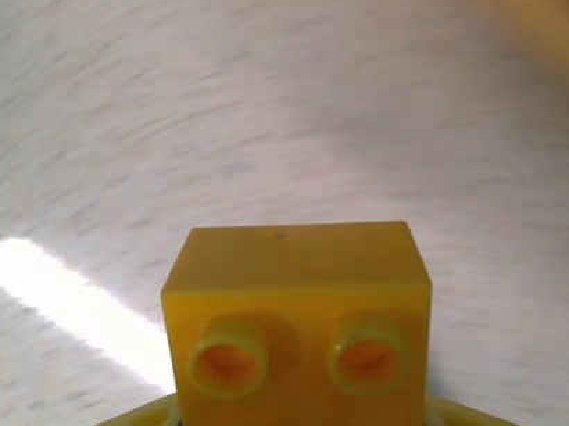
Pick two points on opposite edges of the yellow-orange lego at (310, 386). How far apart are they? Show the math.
Real size: about 3.2 cm
Edges: (178, 386), (423, 386)
Size in the image = 423 - 178 = 245 px
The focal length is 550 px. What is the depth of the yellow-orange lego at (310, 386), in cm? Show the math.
Distance from the camera = focal length * real size / size in the image = 550 * 3.2 / 245 = 7.2 cm
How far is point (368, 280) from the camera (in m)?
0.068
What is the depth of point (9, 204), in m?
0.197
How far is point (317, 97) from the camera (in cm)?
18.8
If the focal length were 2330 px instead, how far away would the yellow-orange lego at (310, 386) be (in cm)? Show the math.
Distance from the camera = focal length * real size / size in the image = 2330 * 3.2 / 245 = 30.4 cm
